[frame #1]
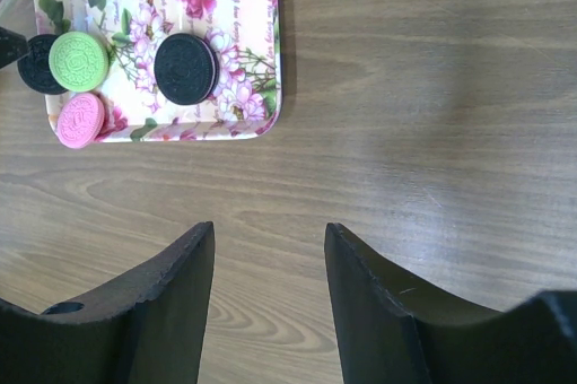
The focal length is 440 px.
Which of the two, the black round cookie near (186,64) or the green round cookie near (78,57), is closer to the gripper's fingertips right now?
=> the black round cookie
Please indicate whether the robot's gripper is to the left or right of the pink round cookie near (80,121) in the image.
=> right
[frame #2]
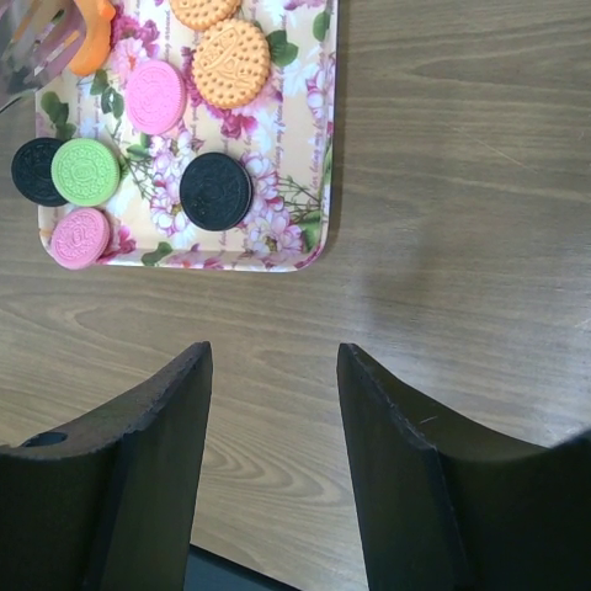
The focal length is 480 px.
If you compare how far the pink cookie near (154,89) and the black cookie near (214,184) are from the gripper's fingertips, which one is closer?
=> the black cookie
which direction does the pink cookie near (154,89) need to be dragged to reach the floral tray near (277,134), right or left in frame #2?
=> right
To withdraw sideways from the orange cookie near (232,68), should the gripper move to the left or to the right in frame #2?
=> right
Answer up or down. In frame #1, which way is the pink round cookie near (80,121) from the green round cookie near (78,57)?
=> down
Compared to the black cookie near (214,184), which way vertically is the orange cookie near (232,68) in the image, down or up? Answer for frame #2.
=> up
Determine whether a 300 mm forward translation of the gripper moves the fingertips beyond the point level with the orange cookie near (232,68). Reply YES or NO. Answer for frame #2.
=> YES
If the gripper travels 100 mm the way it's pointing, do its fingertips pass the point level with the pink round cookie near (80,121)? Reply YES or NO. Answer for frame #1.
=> NO
